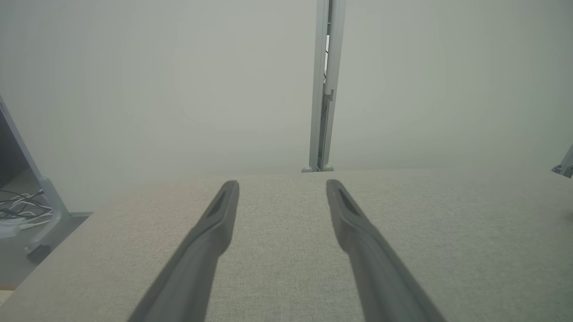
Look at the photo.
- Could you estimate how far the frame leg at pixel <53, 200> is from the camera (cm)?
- I'd say 82.1 cm.
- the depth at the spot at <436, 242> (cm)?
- 29.6 cm, roughly.
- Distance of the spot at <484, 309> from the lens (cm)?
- Approximately 21.8 cm.
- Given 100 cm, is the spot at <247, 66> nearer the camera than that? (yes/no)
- Yes
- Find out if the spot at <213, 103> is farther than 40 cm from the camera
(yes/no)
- Yes
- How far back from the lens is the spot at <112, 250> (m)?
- That's 0.300 m.
